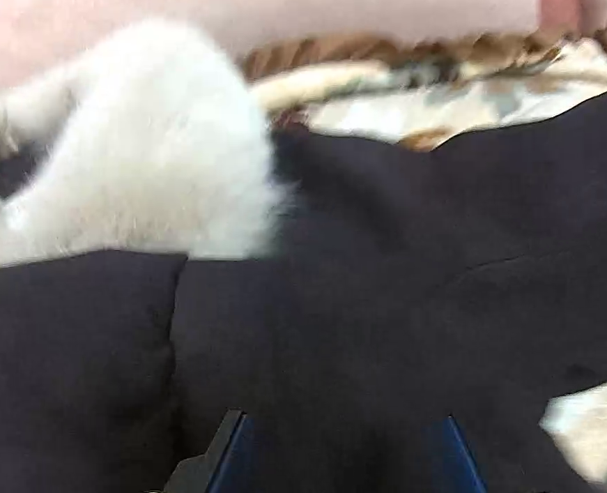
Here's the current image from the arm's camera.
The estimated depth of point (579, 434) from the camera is 15.3 cm.
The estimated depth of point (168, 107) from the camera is 23.0 cm.
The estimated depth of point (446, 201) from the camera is 20.1 cm.
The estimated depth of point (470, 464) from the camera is 8.1 cm.
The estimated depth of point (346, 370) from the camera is 16.1 cm.
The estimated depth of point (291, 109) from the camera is 35.7 cm.
